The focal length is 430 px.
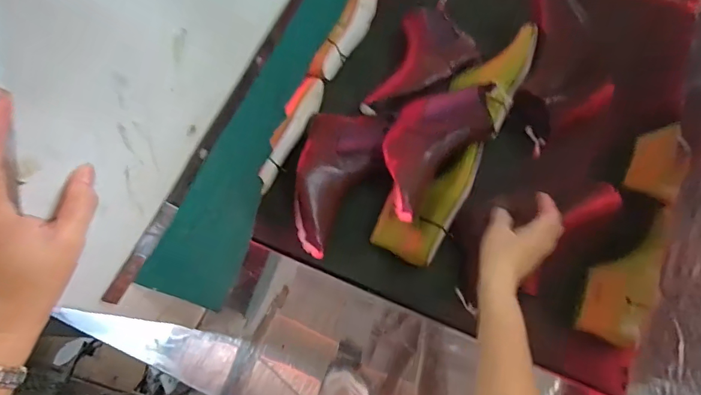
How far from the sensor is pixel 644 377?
52.2cm

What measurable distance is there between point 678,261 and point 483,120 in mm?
321

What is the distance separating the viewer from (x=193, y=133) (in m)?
0.414

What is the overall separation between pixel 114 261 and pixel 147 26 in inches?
7.98

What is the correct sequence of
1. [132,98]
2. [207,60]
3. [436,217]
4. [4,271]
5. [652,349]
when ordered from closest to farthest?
[4,271] → [132,98] → [207,60] → [652,349] → [436,217]

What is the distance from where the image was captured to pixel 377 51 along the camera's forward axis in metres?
0.872

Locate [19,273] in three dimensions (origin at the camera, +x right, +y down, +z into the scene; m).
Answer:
(-0.211, 0.048, 0.263)

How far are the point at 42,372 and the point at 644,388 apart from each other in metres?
1.235

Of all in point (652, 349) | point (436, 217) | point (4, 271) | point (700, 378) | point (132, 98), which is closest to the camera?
point (4, 271)

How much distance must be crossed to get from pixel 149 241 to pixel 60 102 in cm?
18.4

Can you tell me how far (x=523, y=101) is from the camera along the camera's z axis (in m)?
0.825

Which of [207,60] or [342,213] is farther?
[342,213]

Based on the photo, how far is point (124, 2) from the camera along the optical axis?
297 millimetres

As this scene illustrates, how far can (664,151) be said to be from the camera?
690 mm

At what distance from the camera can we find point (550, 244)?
509 mm

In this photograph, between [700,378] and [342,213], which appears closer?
[700,378]

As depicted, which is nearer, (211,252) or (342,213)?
(211,252)

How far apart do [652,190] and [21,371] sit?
0.819 meters

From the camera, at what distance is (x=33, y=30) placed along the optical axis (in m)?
0.235

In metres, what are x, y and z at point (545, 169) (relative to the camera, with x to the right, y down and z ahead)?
(0.363, -0.053, 0.813)

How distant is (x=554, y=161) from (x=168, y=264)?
0.688m

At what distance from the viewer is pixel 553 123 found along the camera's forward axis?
790 mm

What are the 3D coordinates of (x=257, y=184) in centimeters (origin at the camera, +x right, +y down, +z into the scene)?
(-13.1, -1.8, 59.0)
